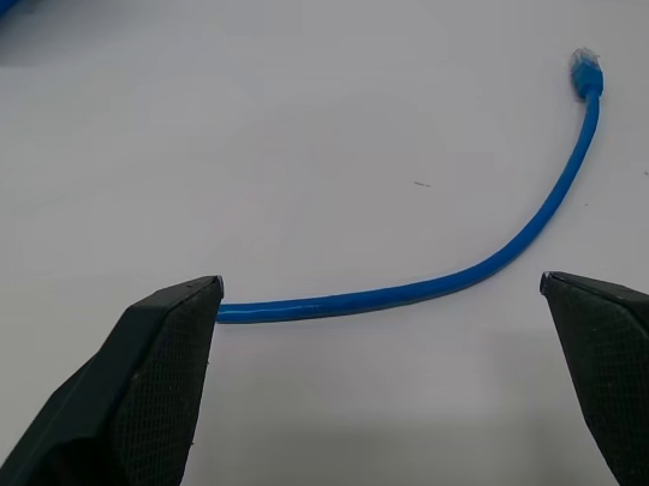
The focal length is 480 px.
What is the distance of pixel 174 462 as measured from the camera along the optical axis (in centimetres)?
7.4

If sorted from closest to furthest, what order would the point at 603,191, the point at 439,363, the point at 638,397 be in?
the point at 638,397 < the point at 439,363 < the point at 603,191

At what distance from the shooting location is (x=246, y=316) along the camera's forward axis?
0.438ft

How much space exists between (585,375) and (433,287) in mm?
63

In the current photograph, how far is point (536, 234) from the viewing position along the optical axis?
163 millimetres

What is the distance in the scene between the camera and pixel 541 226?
0.164m

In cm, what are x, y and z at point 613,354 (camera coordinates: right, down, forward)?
(4.7, 1.8, 7.5)

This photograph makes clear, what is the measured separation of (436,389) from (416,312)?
0.086ft

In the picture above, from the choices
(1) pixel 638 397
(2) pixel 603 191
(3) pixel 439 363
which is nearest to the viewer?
(1) pixel 638 397

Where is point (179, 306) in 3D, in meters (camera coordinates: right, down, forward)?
(-0.024, 0.011, 0.079)

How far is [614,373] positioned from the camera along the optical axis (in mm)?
75

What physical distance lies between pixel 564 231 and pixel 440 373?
8.1 cm

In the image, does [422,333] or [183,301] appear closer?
[183,301]

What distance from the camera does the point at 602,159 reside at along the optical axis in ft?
0.661

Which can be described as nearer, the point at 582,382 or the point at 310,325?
the point at 582,382

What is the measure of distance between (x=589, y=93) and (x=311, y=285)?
16.1 cm

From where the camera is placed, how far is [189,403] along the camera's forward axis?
0.080 meters

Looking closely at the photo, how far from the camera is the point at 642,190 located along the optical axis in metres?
0.190

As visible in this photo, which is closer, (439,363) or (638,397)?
(638,397)

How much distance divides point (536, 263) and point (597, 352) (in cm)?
8.8

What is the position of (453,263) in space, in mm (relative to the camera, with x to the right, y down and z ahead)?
(44, 7, 161)

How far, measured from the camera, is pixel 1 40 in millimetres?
229

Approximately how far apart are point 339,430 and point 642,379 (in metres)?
0.071
